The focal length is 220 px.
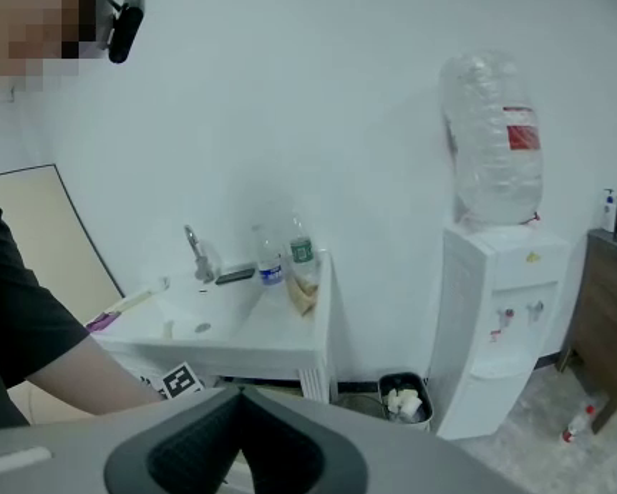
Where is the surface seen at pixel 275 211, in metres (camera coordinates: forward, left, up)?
(0.783, 0.116, 0.131)

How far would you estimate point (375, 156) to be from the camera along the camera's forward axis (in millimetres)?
697

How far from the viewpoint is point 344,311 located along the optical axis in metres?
0.875

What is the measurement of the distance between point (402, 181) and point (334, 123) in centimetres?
28.0

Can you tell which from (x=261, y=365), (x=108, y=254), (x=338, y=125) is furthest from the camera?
(x=108, y=254)

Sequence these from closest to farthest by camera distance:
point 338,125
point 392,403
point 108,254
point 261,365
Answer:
1. point 261,365
2. point 338,125
3. point 392,403
4. point 108,254

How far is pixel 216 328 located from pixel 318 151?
72.4cm

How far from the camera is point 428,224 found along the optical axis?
29.12 inches

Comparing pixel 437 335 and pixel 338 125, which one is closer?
pixel 338 125

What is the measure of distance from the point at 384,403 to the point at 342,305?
0.475 m

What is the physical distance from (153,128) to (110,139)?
299mm

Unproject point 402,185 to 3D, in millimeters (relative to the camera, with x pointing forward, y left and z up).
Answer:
(713, -309, 201)

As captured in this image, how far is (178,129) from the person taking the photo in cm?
71.6

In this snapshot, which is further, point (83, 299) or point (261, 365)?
point (83, 299)

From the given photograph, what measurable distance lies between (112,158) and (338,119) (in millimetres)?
1032

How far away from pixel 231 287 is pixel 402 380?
2.893 feet

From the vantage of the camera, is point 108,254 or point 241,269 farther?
point 108,254

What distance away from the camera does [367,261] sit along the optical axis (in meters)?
0.804

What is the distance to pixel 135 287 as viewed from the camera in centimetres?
98.1

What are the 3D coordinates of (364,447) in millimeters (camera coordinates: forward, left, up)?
(54, -22, -62)

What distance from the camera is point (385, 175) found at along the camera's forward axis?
2.333 ft

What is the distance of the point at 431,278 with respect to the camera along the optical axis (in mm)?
792

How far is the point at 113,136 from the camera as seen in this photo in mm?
730
